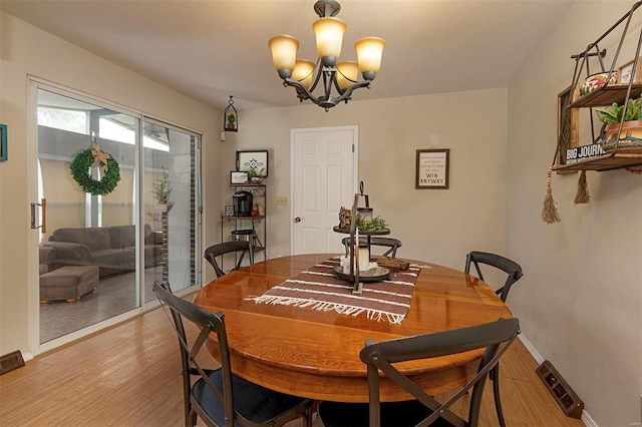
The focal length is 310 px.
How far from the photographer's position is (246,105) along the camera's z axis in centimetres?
412

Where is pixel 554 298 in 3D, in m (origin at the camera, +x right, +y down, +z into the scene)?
(1.60, 0.58, 2.16)

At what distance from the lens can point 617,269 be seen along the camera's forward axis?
151cm

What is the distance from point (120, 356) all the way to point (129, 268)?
1.08 m

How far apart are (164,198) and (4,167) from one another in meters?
1.50

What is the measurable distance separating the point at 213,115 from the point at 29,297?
2857mm

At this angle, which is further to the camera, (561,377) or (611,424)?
(561,377)

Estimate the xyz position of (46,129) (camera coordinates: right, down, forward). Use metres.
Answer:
(-2.13, -0.65, 2.45)

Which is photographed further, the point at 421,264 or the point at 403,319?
the point at 421,264

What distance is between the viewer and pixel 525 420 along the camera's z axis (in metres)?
1.71

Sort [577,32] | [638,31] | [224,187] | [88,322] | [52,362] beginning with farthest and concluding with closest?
[224,187] > [88,322] > [52,362] > [577,32] > [638,31]

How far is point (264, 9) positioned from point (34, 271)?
8.22 ft

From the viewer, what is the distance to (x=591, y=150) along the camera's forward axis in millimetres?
1350

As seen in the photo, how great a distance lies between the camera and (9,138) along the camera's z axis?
2.18 m

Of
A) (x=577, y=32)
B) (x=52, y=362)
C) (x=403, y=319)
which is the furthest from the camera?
(x=52, y=362)

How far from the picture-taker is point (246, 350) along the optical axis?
94 centimetres

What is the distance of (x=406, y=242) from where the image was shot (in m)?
3.74

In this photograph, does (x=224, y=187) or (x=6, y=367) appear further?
(x=224, y=187)

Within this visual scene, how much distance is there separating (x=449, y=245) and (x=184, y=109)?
3514mm

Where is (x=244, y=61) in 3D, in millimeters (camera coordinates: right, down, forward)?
(-687, -1360, 2816)

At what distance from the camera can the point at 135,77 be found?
3.11m

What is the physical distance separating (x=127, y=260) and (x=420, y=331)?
10.2ft

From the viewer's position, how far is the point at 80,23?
2.24m
